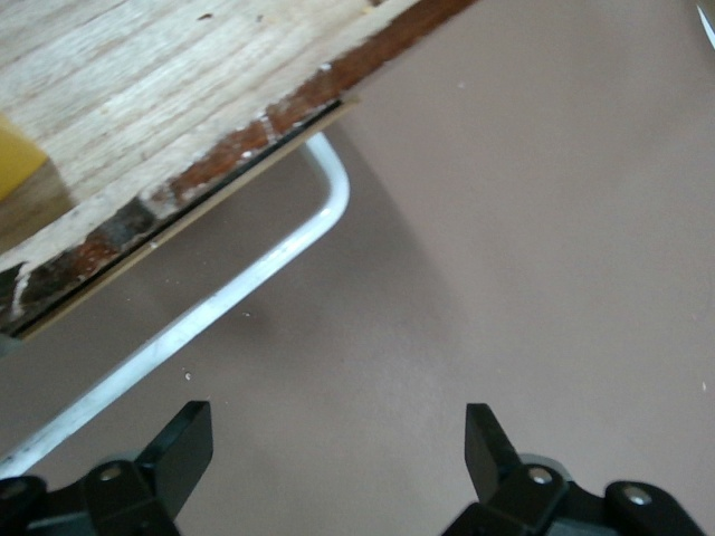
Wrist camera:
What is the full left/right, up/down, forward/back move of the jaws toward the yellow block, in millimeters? left: 106, up: 103, back: 9
